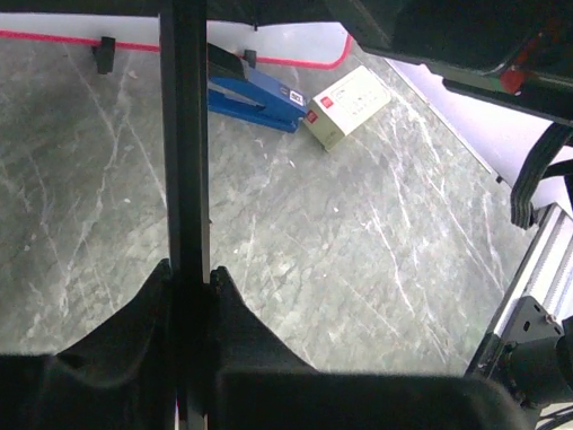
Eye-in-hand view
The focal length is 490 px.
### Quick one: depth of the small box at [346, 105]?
55.8 cm

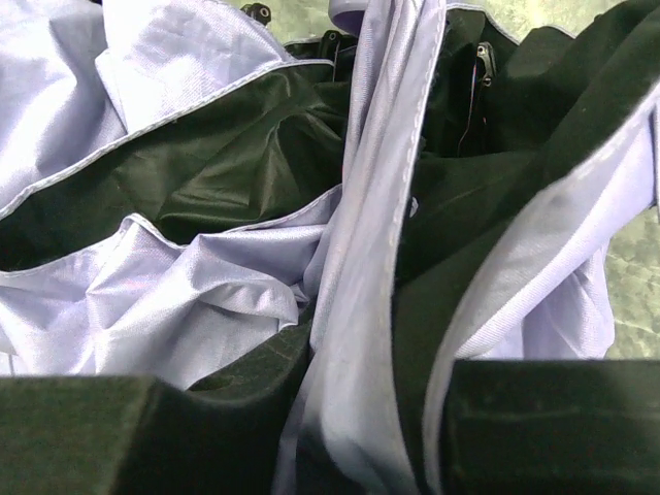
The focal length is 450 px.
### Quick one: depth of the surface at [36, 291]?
15.5 cm

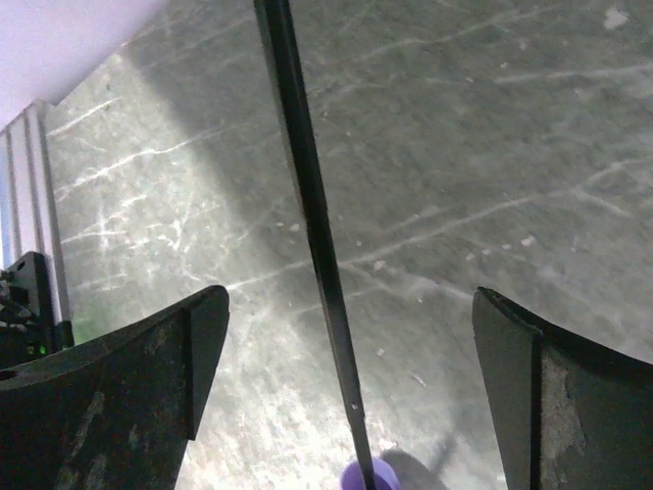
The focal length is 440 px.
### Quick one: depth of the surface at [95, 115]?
45.5 cm

